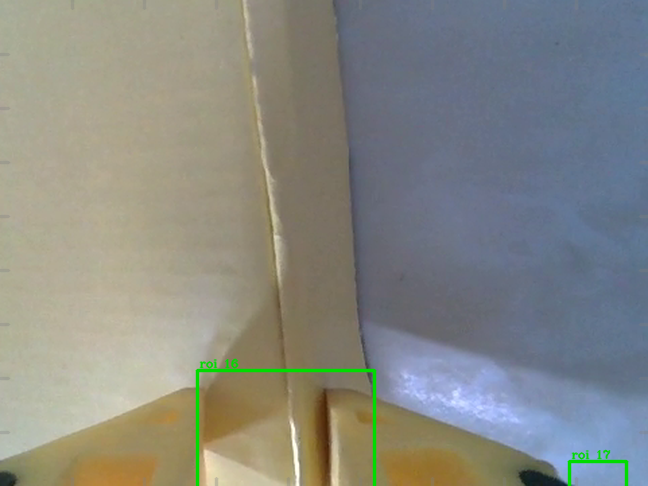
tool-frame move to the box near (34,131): Left by 1.9 in, then up by 1.6 in, then forward by 1.5 in.
